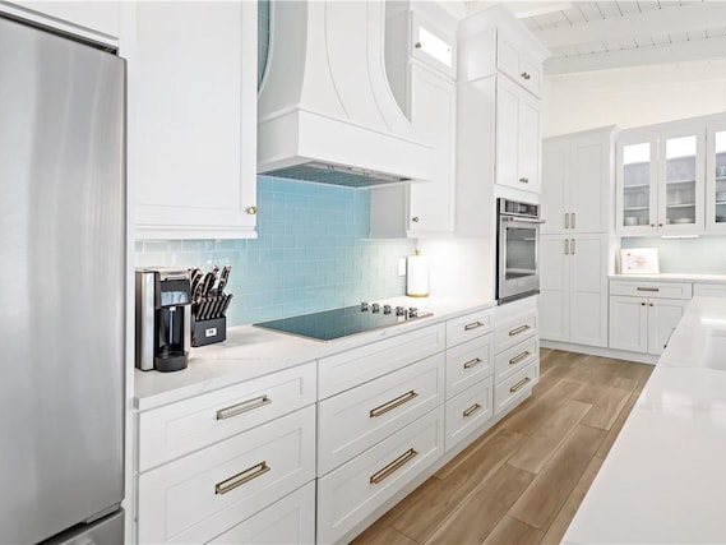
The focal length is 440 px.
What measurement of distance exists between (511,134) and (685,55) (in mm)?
2590

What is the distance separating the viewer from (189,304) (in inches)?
57.1

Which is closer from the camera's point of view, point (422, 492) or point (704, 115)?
point (422, 492)

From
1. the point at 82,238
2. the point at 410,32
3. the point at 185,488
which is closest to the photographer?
the point at 82,238

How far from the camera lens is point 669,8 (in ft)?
12.2

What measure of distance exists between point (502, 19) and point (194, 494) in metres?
3.07

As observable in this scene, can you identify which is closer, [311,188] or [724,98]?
[311,188]

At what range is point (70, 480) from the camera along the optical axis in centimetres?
102

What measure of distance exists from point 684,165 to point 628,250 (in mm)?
992

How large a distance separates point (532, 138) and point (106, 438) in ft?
10.7

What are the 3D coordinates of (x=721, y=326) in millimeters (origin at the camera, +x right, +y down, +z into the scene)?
(1404, 210, 1702)

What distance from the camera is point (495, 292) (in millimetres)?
2894

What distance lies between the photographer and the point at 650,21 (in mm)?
3809

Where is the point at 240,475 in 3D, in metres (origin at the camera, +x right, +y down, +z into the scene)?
(-0.39, 0.65, 1.41)

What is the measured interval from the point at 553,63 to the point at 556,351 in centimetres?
314

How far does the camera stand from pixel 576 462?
8.28 feet

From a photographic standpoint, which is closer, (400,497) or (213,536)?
(213,536)

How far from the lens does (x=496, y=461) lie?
8.30 ft

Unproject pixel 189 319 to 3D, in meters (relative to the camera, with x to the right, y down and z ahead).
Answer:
(-0.57, 0.16, 1.45)

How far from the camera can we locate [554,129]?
543cm

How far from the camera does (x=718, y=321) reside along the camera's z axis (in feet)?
5.94

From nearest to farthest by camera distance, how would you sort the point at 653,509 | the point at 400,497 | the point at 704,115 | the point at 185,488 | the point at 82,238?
the point at 653,509 → the point at 82,238 → the point at 185,488 → the point at 400,497 → the point at 704,115

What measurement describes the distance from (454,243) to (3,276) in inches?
102
